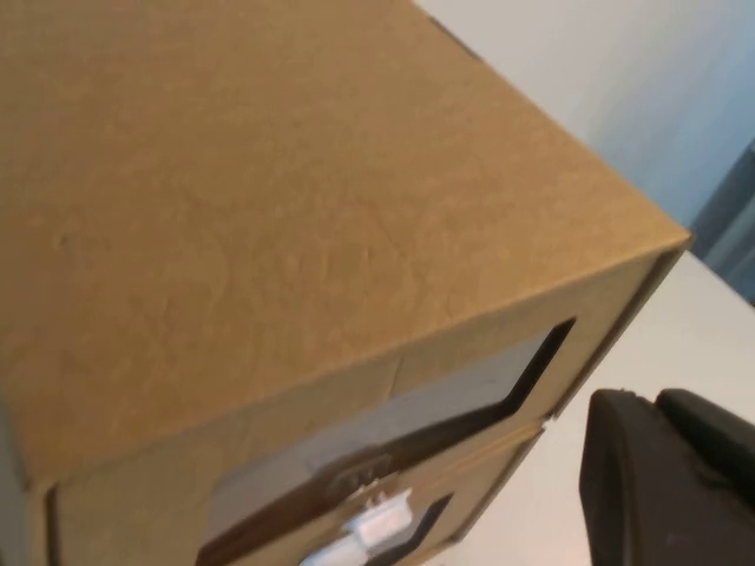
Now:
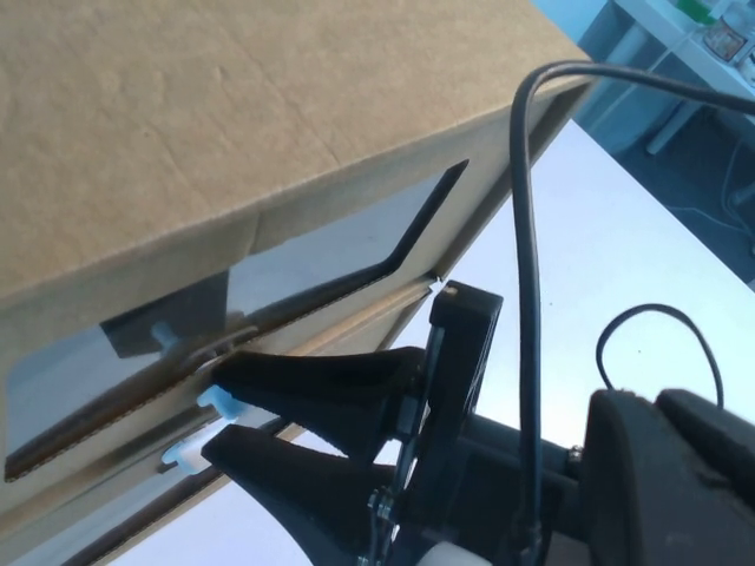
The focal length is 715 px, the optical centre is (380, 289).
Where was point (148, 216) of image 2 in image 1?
[312, 359]
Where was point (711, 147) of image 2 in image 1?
out of view
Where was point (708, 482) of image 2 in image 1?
on the gripper
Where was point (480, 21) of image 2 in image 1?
[578, 201]
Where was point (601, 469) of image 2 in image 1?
on the gripper
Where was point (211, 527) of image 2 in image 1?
out of view
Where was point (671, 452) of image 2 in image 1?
on the gripper
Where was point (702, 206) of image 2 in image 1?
out of view
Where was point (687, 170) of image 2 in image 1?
out of view
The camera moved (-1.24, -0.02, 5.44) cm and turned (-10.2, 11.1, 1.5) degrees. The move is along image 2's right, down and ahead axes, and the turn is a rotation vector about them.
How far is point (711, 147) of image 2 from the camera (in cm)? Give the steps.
In image 1: out of view, so can't triangulate
Depth ≈ 269.7 cm
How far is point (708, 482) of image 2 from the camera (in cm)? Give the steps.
In image 1: it moves with the camera, so can't triangulate
Depth ≈ 8.4 cm
